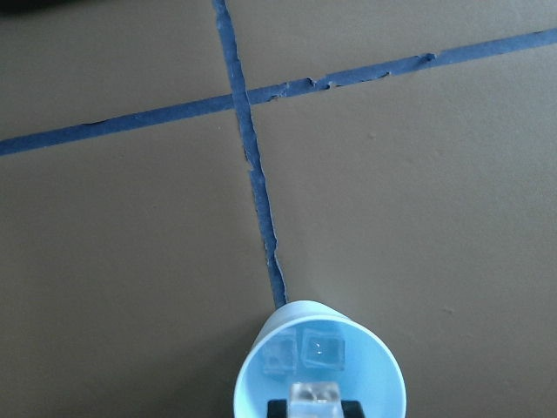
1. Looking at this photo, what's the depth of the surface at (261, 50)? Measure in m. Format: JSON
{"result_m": 0.263}
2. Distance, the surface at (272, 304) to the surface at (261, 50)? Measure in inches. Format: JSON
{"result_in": 6.5}
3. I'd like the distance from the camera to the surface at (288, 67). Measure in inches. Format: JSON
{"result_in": 10.4}
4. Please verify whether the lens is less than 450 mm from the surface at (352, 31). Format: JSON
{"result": true}
